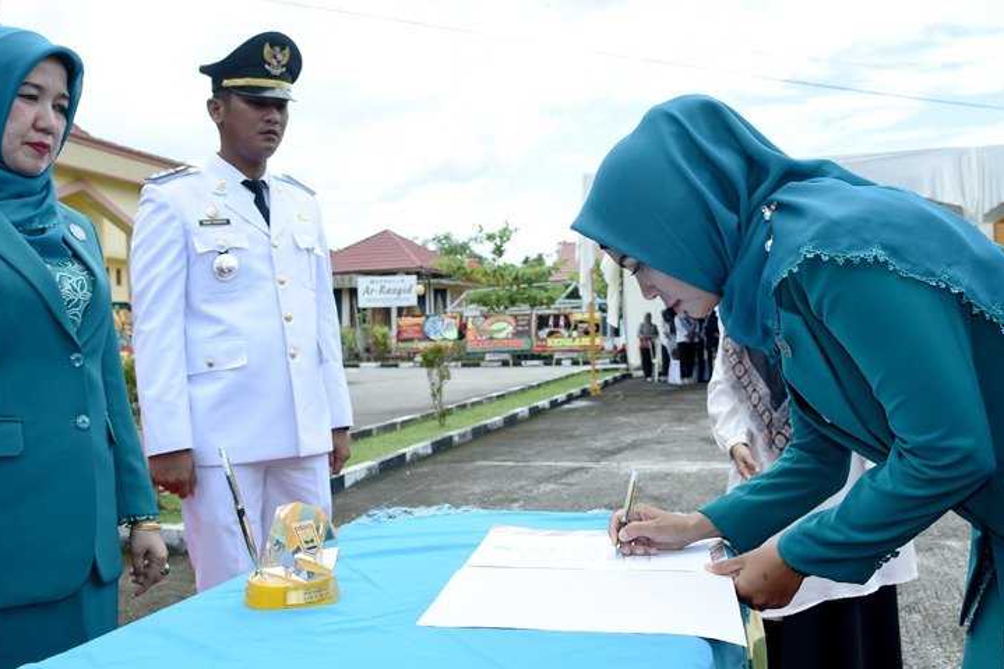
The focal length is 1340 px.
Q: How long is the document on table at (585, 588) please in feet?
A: Approximately 1.2ft.
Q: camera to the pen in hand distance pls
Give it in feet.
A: Approximately 6.3ft.
